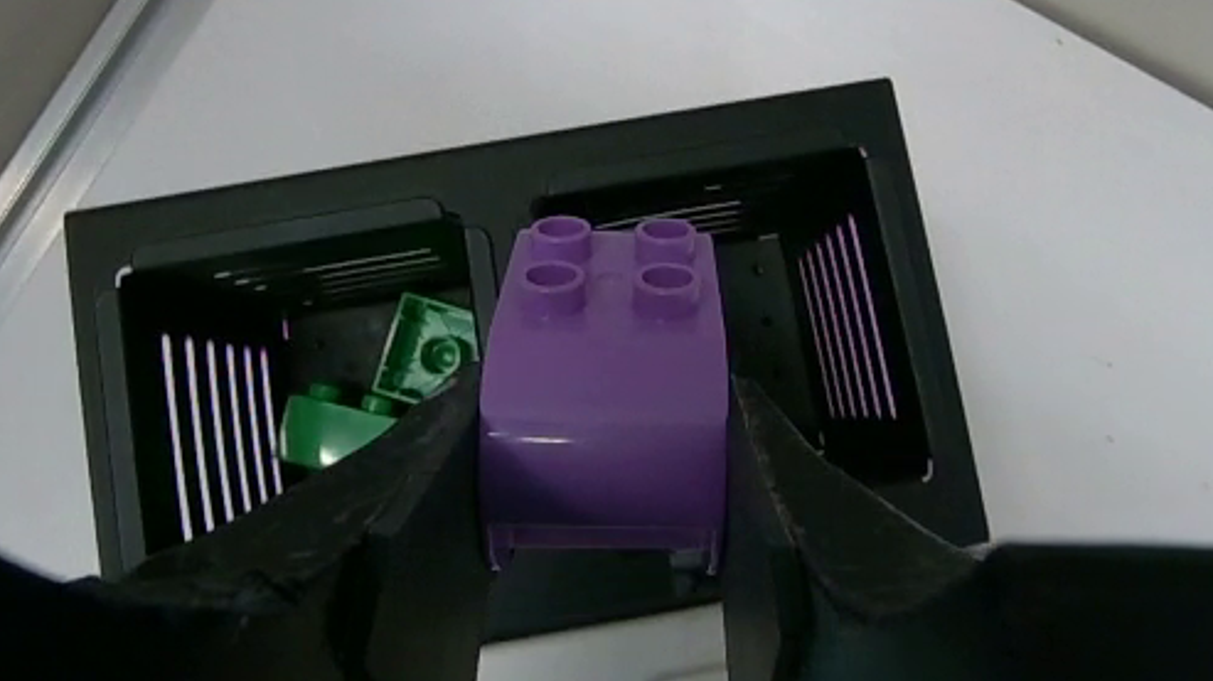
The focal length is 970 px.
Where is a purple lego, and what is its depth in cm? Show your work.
Position in the image: (606, 370)
Endpoints: (483, 392), (727, 392)
Apparent size = 727 − 483 = 244 px
Actual size ≈ 3.2 cm
Depth = focal length × actual size / apparent size = 970 × 3.2 / 244 = 12.7 cm
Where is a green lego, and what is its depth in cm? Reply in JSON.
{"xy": [431, 340], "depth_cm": 29.4}
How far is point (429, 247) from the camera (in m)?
0.230
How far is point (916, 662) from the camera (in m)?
0.046
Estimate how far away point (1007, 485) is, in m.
0.338
